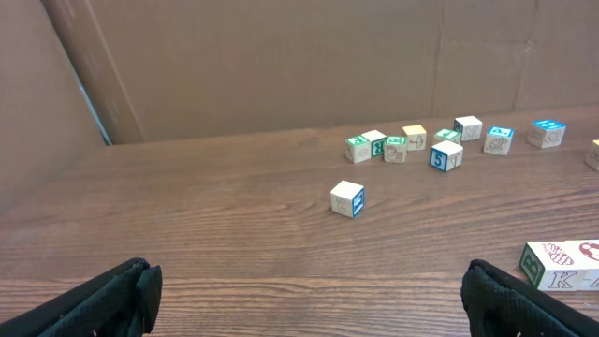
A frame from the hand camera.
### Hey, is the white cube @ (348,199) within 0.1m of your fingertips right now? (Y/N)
N

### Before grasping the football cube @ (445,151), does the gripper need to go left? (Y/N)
N

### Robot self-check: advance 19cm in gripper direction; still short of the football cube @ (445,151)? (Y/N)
Y

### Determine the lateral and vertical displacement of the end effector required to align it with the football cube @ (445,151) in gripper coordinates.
0.197m to the right / 0.087m down

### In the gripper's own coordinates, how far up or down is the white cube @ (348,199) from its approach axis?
0.115m down

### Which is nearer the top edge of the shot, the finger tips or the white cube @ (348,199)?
the white cube @ (348,199)

